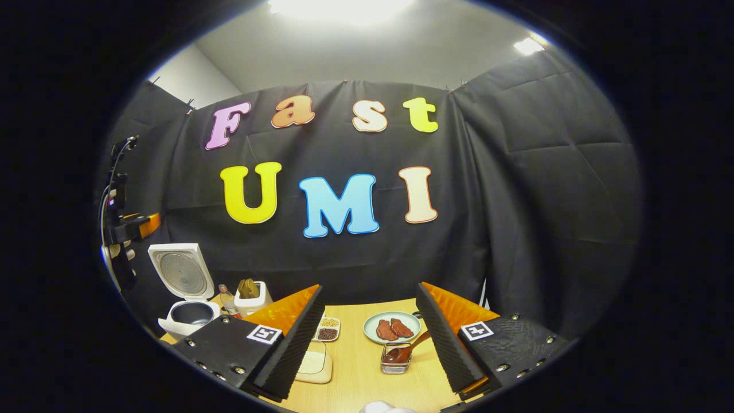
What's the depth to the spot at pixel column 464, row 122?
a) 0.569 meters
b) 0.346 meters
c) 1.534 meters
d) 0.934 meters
d) 0.934 meters
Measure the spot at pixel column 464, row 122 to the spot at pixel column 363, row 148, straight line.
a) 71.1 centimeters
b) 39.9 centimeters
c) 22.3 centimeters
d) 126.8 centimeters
a) 71.1 centimeters
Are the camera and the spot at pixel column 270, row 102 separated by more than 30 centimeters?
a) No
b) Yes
b) Yes
